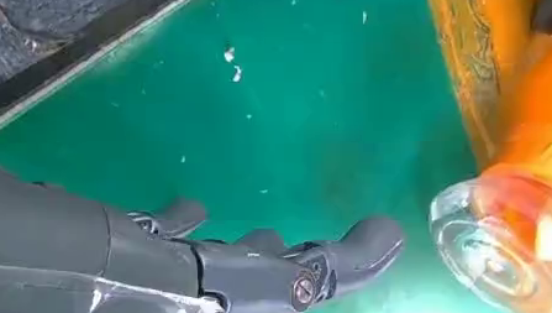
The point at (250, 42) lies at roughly 0.18 metres from the camera.
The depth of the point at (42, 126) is 0.15 metres.
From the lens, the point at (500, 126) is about 0.29 metres away.
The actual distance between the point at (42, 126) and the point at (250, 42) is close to 0.07 metres.
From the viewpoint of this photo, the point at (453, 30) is 0.24 metres away.
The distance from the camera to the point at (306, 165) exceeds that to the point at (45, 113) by 0.06 metres.
